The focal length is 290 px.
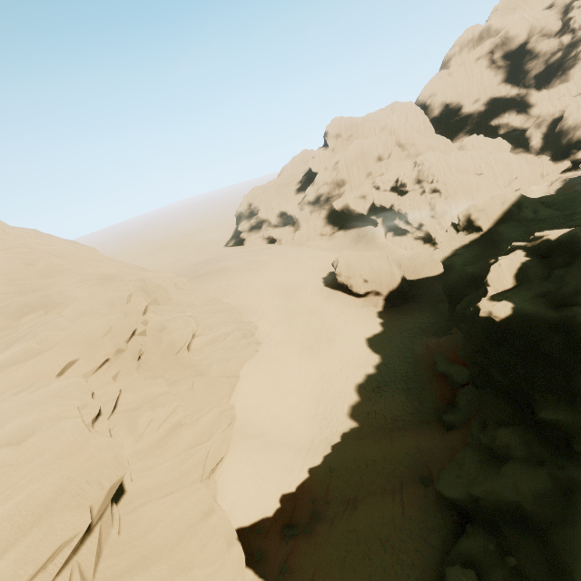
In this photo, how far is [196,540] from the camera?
31.3 feet

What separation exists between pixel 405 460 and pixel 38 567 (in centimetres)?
1737

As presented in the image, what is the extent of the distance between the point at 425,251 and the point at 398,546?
143 ft

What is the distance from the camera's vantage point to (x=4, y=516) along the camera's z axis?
226 inches

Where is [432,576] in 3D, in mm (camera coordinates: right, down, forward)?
(5605, 11264, 11461)

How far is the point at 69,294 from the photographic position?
1602 centimetres

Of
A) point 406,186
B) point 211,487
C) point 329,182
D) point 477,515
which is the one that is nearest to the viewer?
point 477,515

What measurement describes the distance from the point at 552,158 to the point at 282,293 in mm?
84580

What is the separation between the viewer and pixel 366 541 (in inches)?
517

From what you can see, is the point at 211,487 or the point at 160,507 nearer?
the point at 160,507

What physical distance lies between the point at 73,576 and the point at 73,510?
1.38 metres

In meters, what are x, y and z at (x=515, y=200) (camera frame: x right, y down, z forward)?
(21.31, -8.57, 27.55)

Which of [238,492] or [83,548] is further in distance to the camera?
[238,492]

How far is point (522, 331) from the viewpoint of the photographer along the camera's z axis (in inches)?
517

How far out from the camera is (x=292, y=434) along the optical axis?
809 inches

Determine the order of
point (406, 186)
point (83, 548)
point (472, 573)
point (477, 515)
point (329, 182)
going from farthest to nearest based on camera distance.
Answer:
point (329, 182)
point (406, 186)
point (477, 515)
point (472, 573)
point (83, 548)

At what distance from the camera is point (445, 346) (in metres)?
25.2

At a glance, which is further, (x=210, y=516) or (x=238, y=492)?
(x=238, y=492)

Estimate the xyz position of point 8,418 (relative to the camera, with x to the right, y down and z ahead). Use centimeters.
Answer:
(-776, 351, 800)

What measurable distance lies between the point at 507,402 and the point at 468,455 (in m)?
3.35

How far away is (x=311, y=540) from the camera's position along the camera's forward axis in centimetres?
1356

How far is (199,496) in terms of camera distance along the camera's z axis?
448 inches

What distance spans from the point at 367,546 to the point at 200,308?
1032 inches
